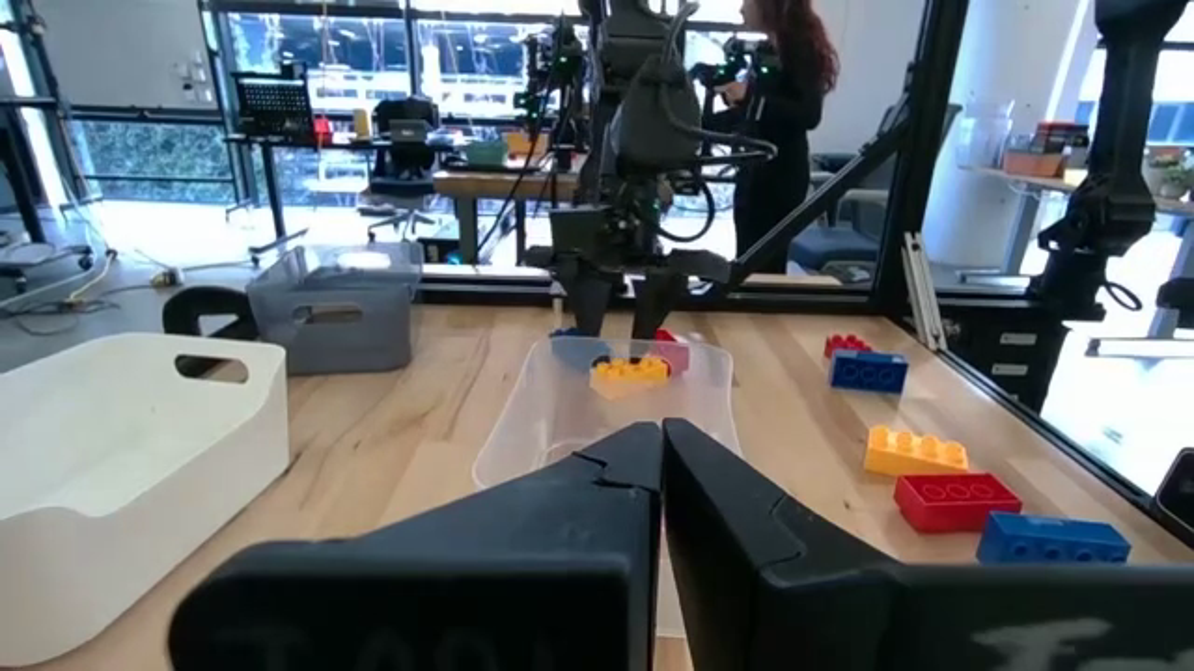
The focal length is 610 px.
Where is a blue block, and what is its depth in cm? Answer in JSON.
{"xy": [1027, 539], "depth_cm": 33.3}
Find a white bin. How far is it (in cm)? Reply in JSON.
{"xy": [142, 448], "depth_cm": 41.5}
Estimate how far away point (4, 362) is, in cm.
244.6
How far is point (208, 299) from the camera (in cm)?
62.9
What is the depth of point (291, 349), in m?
0.541
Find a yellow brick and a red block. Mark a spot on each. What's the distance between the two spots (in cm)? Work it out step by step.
Yellow brick: pixel (905, 453), depth ≈ 43.2 cm
Red block: pixel (946, 502), depth ≈ 37.4 cm
Gap in the image plane ≈ 2.0 cm
Depth gap = 43.2 - 37.4 = 5.8 cm
Straight-line distance = √(gap in the image plane² + depth gap²) = √(2.0² + 5.8²) = 6.1 cm
